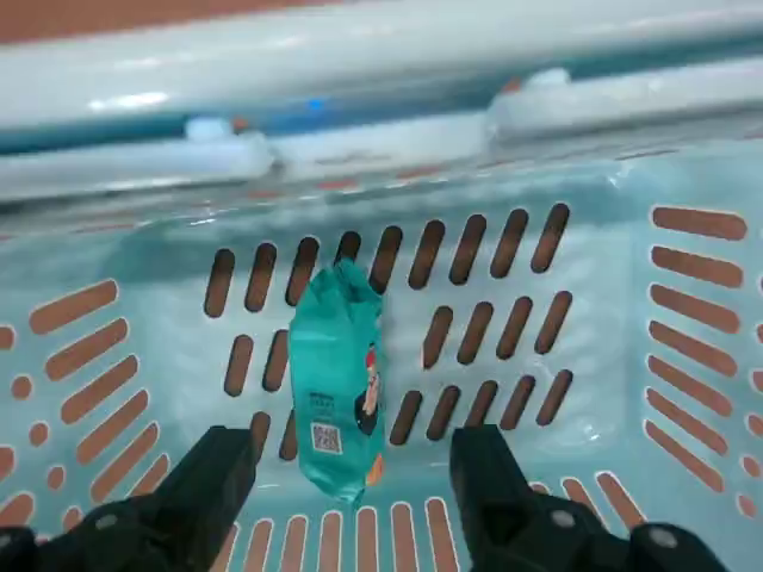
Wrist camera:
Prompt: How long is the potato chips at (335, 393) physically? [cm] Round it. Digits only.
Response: 12

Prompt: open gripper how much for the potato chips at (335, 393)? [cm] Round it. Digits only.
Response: 4

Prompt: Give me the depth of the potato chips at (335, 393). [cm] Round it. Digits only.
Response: 21

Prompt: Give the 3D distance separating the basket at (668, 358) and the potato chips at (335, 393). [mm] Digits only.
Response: 163

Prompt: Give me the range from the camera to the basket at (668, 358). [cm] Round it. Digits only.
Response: 23

